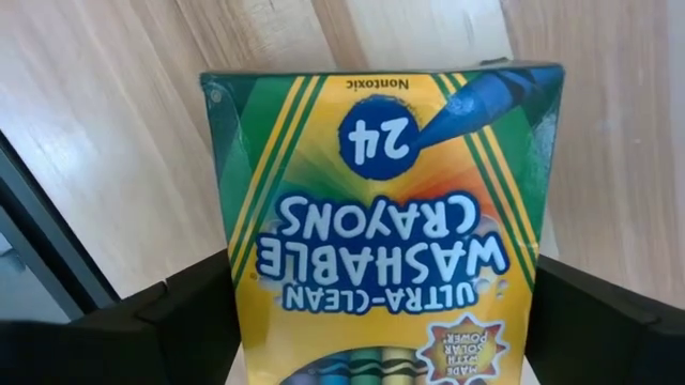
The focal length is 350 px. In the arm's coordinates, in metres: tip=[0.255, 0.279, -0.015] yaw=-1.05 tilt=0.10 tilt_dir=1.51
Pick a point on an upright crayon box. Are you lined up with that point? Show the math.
Upright crayon box: pixel (381, 224)
Going straight down, the gripper lands at: (380, 254)
Error right in the picture ≈ 0.000 m
Error up in the picture ≈ 0.026 m
Picture right, in the arm's axes = (cos(yaw), sin(yaw)) = (cos(-1.05), sin(-1.05)) = (0.498, -0.867)
Picture up, in the arm's axes = (-sin(yaw), cos(yaw)) = (0.867, 0.498)
Move = error right * picture right + error up * picture up = 0.000 * (0.498, -0.867) + 0.026 * (0.867, 0.498) = (0.023, 0.013) m
Goal = tip + move = (0.255, 0.279) + (0.023, 0.013) = (0.278, 0.292) m
Distance to move = sqrt(0.023^2 + 0.013^2) = 0.026 m
Lined up (within 0.02 m)? 0.026 >= 0.02, so no
